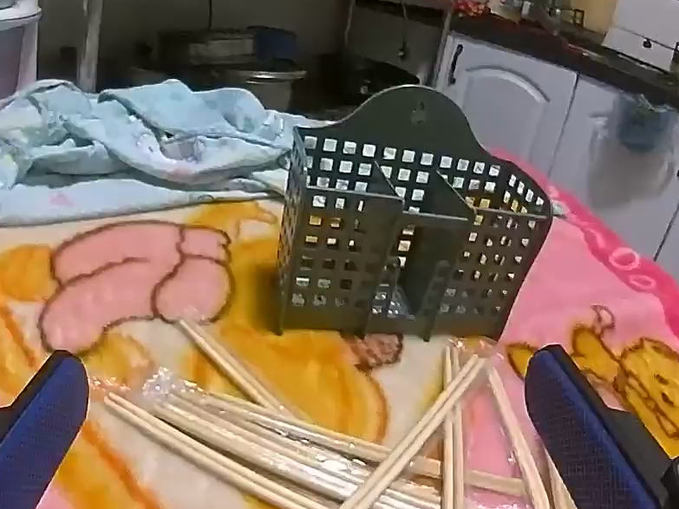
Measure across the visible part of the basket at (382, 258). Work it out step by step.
True span ≈ 17.6 cm
Opposite edges: (410, 333), (424, 87)
Span in pixels = √((424 - 410)² + (333 - 87)²) = 246 px
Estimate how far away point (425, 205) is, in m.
0.391
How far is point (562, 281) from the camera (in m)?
0.479
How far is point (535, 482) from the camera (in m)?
0.255
